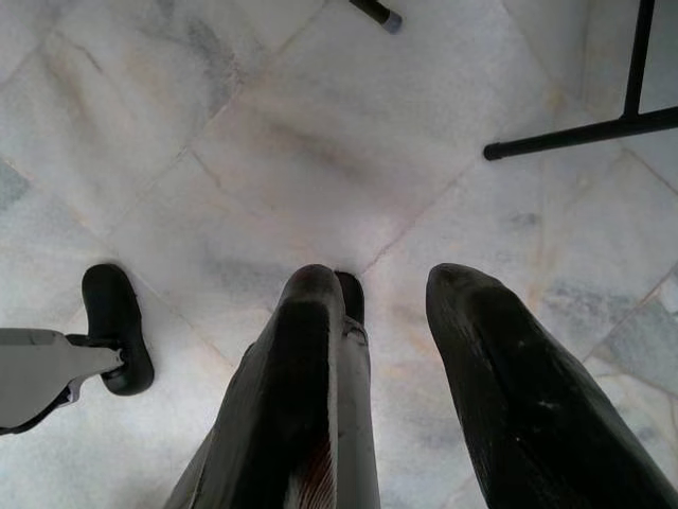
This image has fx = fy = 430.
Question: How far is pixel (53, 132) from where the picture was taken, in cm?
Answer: About 65.1cm.

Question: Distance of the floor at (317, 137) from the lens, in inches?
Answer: About 25.2in.

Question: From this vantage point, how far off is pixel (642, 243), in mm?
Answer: About 635mm.

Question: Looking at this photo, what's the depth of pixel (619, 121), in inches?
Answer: About 18.5in.

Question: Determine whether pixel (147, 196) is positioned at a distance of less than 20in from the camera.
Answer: No.

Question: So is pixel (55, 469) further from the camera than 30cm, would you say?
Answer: Yes.

